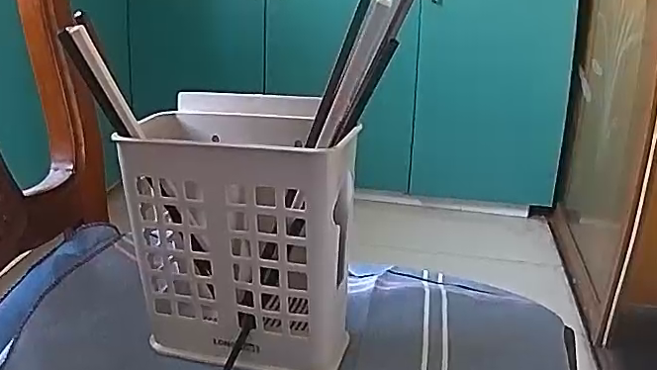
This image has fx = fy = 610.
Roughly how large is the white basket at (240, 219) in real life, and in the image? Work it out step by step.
True size ≈ 17.6 cm
Opposite edges: (225, 358), (238, 95)
Apparent size = √((238 − 225)² + (358 − 95)²) = 263 px
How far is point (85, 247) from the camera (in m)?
0.47
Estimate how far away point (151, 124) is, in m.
0.38
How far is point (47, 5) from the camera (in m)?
0.42
